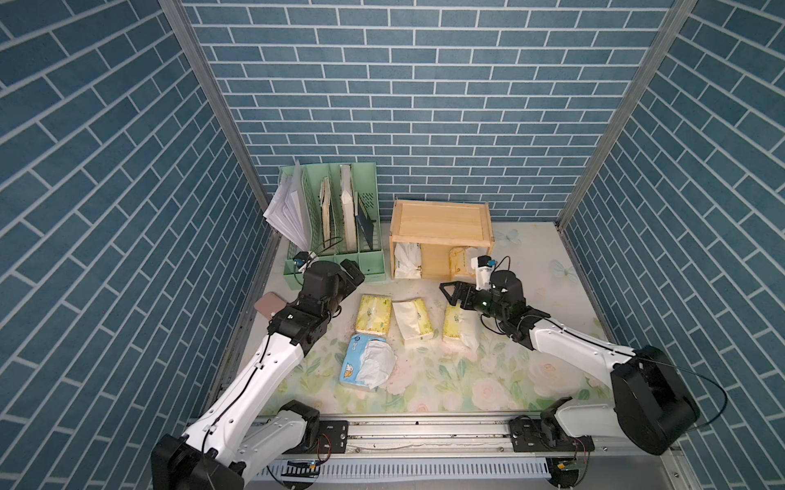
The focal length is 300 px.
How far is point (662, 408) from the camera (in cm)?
44.1
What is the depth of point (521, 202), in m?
1.200
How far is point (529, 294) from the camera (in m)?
1.031
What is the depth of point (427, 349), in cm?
90.3
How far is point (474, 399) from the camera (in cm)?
81.8
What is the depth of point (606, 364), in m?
0.473
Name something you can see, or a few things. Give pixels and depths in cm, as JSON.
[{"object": "yellow white tissue pack", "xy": [413, 321], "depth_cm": 91.0}, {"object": "blue cartoon tissue pack", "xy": [368, 361], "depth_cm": 81.1}, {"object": "yellow green tissue pack", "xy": [373, 316], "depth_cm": 91.9}, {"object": "thin brown-edged book", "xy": [326, 190], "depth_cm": 103.1}, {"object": "white paper sheet stack", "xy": [290, 210], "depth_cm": 90.3}, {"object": "dark blue thin book", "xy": [366, 226], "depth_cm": 104.4}]
